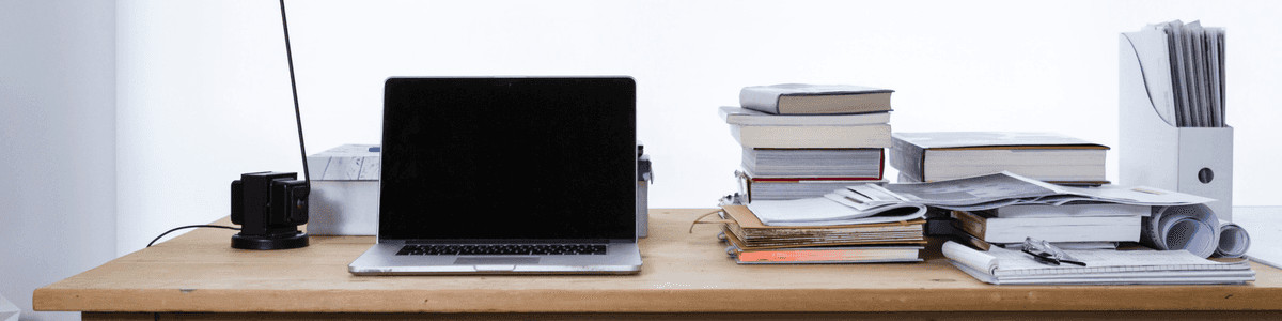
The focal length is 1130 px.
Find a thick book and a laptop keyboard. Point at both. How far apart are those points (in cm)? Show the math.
Thick book: at (998, 155), depth ≈ 160.2 cm
Laptop keyboard: at (501, 249), depth ≈ 147.1 cm
Offset across the image ≈ 70.1 cm
Depth offset = 160.2 - 147.1 = 13.1 cm
Straight-line distance = √(offset across the image² + depth offset²) = √(70.1² + 13.1²) = 71.3 cm
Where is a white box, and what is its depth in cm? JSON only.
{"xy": [1161, 137], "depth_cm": 169.5}
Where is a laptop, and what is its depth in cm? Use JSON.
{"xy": [506, 178], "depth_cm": 154.7}
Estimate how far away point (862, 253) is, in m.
1.418
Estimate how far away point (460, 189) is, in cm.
154.3
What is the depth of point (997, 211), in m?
1.435
